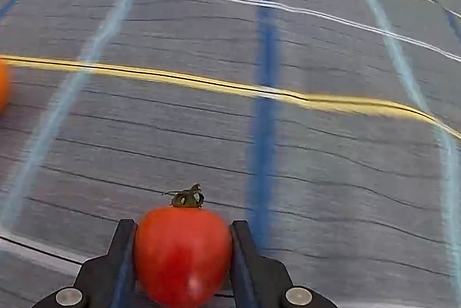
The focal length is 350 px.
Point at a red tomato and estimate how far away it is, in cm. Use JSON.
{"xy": [182, 256], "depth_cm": 9.8}
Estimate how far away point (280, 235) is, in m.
0.129
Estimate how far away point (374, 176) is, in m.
0.145
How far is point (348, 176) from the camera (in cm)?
14.5
